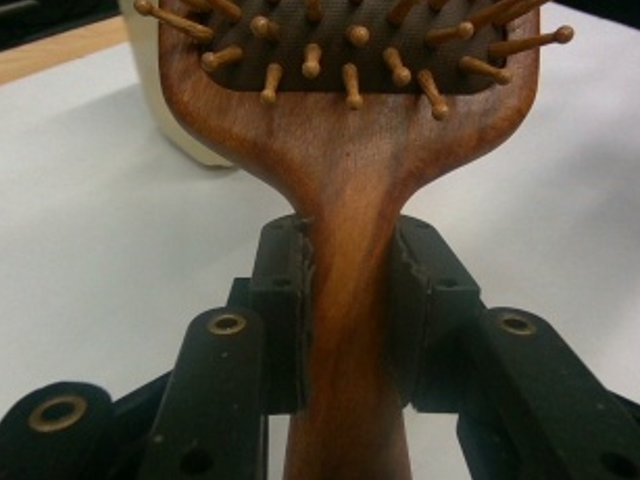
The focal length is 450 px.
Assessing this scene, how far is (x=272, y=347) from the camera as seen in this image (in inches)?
2.90

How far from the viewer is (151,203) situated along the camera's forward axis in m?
0.254

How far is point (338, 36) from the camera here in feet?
0.298

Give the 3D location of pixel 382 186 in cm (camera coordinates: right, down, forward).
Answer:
(1.2, -1.1, 9.2)

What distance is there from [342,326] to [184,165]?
0.217m

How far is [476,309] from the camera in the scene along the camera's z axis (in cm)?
7.4

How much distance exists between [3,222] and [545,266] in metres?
0.291

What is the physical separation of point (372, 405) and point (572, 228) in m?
0.221

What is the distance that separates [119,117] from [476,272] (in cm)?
25.0

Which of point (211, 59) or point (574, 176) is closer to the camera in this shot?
point (211, 59)

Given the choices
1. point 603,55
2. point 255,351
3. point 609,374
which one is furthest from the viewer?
point 603,55

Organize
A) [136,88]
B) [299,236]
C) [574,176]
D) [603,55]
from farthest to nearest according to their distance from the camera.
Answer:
[603,55], [136,88], [574,176], [299,236]

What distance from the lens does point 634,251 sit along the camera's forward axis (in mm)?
249

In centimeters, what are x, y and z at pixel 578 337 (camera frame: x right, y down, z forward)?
(11.9, 4.5, 21.2)

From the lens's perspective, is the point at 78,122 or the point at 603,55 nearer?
the point at 78,122

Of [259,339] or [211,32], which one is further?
[211,32]

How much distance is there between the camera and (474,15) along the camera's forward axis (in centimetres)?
9.2

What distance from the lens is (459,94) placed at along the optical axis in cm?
9.6

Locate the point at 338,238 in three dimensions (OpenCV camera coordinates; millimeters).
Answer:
(4, 0, 90)

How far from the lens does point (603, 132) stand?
1.051ft

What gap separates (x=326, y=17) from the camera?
0.296 feet

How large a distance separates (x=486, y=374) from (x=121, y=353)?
172 millimetres
